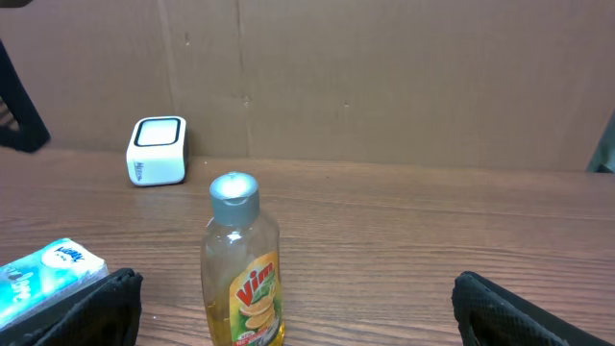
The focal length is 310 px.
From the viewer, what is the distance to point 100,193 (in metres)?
0.506

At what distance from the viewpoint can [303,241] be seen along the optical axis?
1.320 feet

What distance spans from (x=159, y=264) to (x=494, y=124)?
0.595 m

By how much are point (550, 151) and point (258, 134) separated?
1.842 ft

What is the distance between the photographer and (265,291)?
0.224 metres

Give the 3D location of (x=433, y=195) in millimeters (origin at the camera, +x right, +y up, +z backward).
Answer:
(212, -40, -512)

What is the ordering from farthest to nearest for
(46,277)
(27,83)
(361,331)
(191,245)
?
(27,83), (191,245), (361,331), (46,277)

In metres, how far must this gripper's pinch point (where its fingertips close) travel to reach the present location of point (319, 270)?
0.273

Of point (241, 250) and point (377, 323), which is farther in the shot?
point (377, 323)

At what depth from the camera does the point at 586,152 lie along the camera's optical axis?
0.579 metres

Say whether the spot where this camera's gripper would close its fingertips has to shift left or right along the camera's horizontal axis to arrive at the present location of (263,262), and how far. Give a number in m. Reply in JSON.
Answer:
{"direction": "left", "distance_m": 0.028}

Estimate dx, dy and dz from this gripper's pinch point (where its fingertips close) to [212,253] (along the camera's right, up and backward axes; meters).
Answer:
(-0.061, -0.020, -0.113)

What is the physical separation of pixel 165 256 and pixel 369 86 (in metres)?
0.428

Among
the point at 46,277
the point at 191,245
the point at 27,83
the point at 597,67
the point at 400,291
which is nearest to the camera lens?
the point at 46,277

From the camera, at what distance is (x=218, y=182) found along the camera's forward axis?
19.9cm

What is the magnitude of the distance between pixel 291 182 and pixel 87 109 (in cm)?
46.2

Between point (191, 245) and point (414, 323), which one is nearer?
point (414, 323)

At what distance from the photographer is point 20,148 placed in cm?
17.1

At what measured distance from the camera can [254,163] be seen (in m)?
0.617

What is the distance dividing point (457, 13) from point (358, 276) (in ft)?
1.454

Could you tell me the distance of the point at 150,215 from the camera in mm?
452

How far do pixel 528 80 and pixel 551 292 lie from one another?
1.227 feet

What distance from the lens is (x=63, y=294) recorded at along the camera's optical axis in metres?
0.192

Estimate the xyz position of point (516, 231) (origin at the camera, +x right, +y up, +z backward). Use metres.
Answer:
(0.292, -0.082, -0.426)

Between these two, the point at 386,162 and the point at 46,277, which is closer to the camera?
the point at 46,277

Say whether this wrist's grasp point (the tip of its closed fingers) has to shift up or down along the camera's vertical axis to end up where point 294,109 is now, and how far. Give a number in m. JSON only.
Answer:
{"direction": "up", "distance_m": 0.154}

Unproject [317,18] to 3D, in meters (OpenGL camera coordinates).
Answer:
(0.022, 0.258, -0.524)
